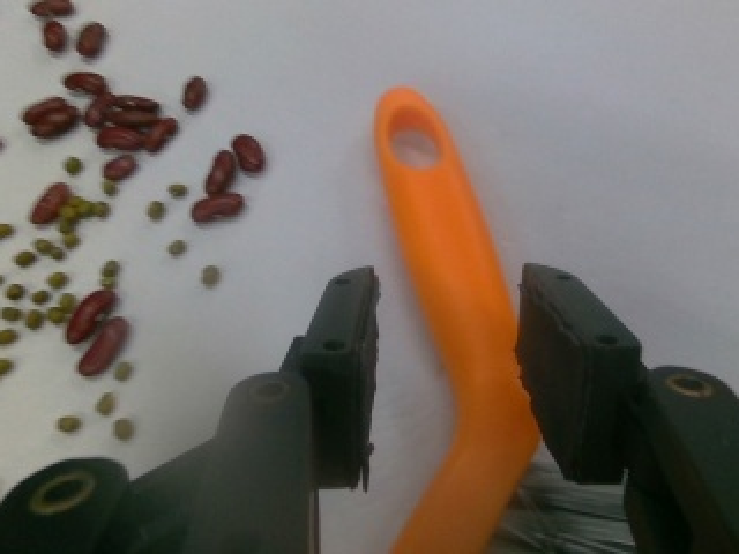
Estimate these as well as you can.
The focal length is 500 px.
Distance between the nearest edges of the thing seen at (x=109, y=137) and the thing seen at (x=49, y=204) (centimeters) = 1.8
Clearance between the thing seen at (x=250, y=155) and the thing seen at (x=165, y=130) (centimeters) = 2.3
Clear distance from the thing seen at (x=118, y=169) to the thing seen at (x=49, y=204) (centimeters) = 1.0
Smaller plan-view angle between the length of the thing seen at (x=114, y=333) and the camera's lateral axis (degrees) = 64
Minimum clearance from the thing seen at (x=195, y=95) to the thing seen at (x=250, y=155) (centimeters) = 2.4
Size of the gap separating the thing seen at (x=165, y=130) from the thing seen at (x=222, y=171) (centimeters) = 2.2
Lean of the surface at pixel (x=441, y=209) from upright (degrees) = 79
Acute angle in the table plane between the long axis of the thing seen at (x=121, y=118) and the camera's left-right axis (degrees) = 5
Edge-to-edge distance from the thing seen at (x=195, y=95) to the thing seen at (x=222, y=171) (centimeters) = 2.6
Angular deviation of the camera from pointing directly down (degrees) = 26
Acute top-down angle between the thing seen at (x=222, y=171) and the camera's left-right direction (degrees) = 76
